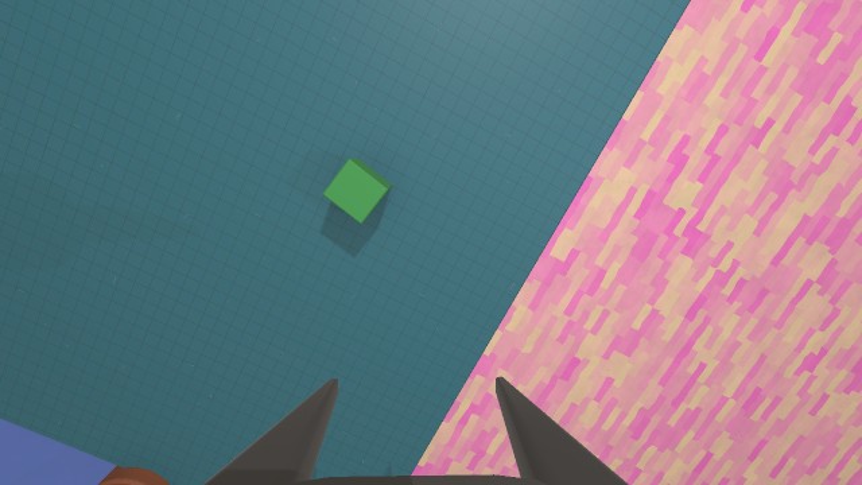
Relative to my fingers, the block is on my left.
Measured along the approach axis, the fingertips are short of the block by 19.9 cm.
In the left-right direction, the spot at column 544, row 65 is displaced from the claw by 11.7 cm right.
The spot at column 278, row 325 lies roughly 30.6 cm from the fingertips.
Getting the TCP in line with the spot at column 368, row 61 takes 4.6 cm left and 17.6 cm up.
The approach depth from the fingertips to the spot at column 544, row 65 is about 25.4 cm.
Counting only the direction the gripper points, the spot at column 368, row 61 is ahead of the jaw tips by 25.4 cm.
